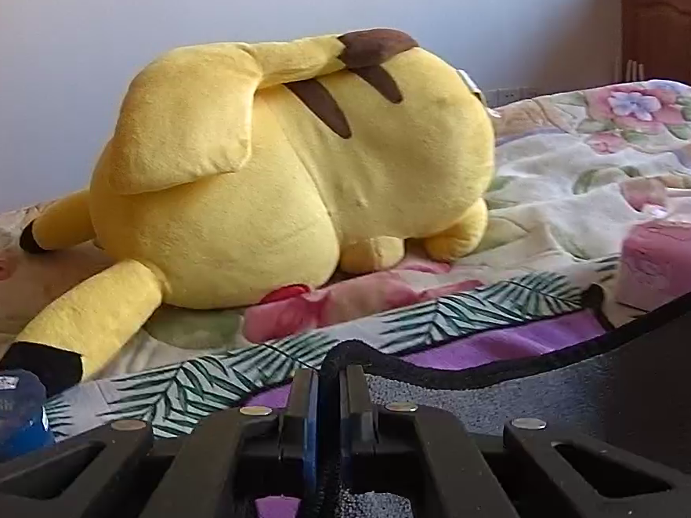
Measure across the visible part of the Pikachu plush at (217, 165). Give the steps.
Real span ≈ 22.2 cm
Opposite edges: (179, 48), (262, 298)
Apparent span = √((262 - 179)² + (298 - 48)²) = 263 px
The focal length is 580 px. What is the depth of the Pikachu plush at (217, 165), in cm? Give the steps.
Depth = focal length × real span / apparent span = 580 × 22.2 / 263 = 49.0 cm
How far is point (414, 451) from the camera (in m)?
0.092
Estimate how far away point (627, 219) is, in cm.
57.8
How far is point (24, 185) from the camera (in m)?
1.394
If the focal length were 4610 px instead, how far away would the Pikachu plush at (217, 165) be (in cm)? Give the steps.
Depth = focal length × real span / apparent span = 4610 × 22.2 / 263 = 389.1 cm
